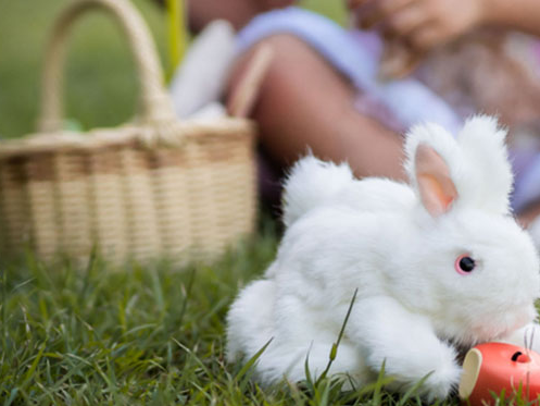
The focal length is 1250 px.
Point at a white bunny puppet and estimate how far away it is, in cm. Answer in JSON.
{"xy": [399, 269], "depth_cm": 82.1}
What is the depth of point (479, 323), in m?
0.831
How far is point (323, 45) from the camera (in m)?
1.430
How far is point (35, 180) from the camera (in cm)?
123.6
